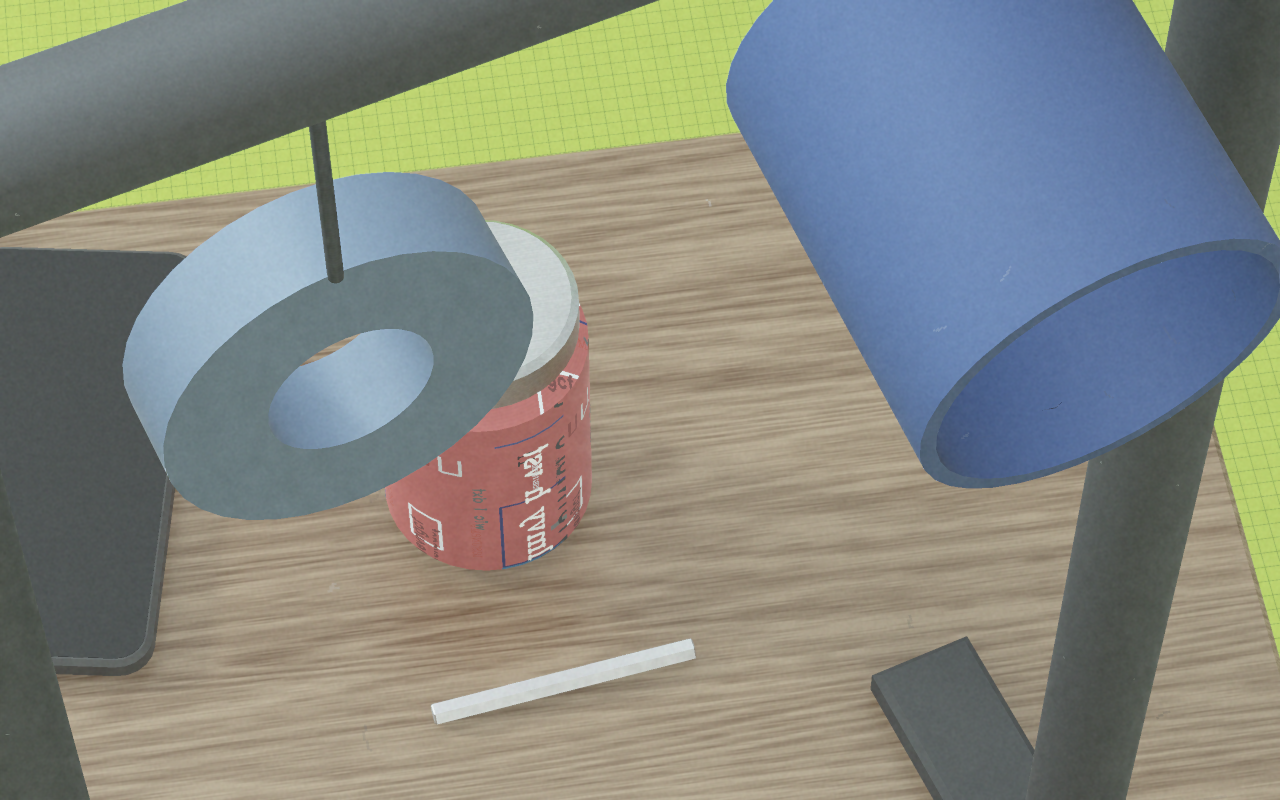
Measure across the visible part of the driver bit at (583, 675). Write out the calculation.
Real size: about 7.6 cm
Edge pixels: (432, 714), (694, 648)
Size in pixels = sqrt((694 - 432)^2 + (714 - 648)^2) = 270 px
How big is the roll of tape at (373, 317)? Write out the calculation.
Real size: about 7.0 cm
Edge pixels: (153, 446), (498, 244)
Size in pixels = sqrt((498 - 153)^2 + (446 - 244)^2) = 400 px
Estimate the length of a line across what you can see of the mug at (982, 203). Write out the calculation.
Real size: about 6.8 cm
Edge pixels: (826, 288), (1188, 91)
Size in pixels = sqrt((1188 - 826)^2 + (288 - 91)^2) = 412 px
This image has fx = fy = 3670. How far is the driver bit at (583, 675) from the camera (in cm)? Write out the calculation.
Depth = focal length * real size / size in pixels = 3670 * 7.6 / 270 = 103.3 cm
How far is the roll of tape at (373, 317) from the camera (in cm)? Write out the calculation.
Depth = focal length * real size / size in pixels = 3670 * 7.0 / 400 = 64.2 cm
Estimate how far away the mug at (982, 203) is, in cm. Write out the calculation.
Depth = focal length * real size / size in pixels = 3670 * 6.8 / 412 = 60.6 cm
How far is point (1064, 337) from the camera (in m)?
0.649
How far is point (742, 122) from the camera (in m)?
0.635
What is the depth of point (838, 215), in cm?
60.9
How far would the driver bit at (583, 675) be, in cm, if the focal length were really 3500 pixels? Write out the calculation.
Depth = focal length * real size / size in pixels = 3500 * 7.6 / 270 = 98.5 cm
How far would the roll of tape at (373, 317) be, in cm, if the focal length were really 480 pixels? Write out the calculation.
Depth = focal length * real size / size in pixels = 480 * 7.0 / 400 = 8.4 cm
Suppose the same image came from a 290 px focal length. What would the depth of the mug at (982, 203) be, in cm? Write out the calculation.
Depth = focal length * real size / size in pixels = 290 * 6.8 / 412 = 4.8 cm
